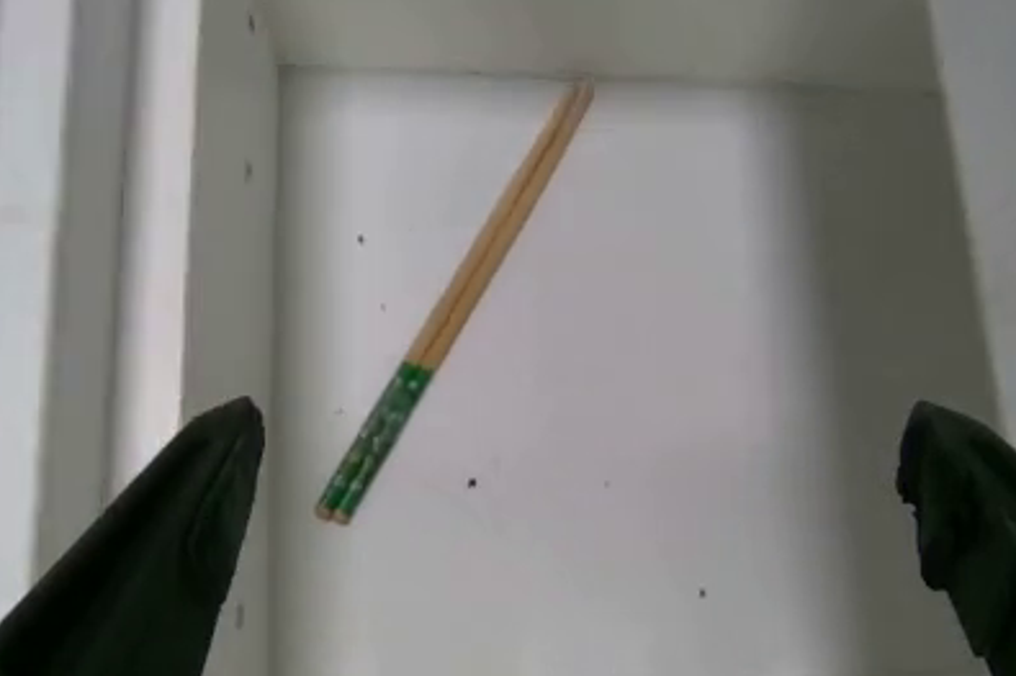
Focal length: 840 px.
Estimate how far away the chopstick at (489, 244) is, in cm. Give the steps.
Actual size ≈ 22.0 cm
Endpoints: (329, 517), (585, 83)
Size in the image = √((585 − 329)² + (517 − 83)²) = 504 px
Depth = focal length × actual size / size in the image = 840 × 22.0 / 504 = 36.7 cm
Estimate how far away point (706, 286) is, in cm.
36.3
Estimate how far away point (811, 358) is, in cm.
35.8
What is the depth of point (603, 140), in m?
0.372
